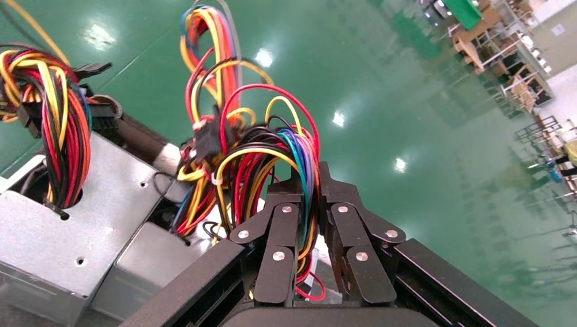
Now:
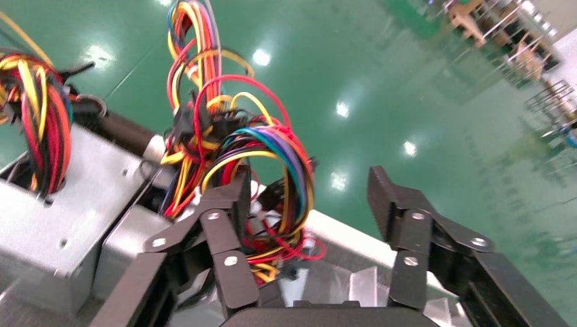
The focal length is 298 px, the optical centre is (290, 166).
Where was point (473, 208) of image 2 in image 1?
[457, 230]
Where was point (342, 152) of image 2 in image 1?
[336, 163]
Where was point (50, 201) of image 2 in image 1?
[65, 217]
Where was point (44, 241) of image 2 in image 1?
[61, 259]
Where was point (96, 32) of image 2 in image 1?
[103, 14]
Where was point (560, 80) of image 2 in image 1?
[549, 115]
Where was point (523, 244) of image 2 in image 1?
[500, 270]
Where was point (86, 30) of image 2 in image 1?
[93, 12]
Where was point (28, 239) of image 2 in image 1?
[43, 255]
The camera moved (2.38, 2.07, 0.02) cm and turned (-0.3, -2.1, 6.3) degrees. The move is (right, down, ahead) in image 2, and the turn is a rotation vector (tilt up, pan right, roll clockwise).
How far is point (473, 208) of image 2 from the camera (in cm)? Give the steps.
Match in image 1: (457, 230)
Lens distortion: small
With the camera's turn undone = (457, 230) rotated by (0.3, 2.1, -6.3) degrees = (478, 210)
Disparity in x = 478 - 473 = 5 px, too small to triangulate
Estimated depth ~ 203.5 cm
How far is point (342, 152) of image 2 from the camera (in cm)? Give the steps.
Match in image 1: (336, 163)
Lens distortion: small
With the camera's turn undone = (336, 163) rotated by (0.3, 2.1, -6.3) degrees = (347, 156)
Disparity in x = 347 - 342 = 5 px, too small to triangulate
Estimated depth ~ 169.1 cm
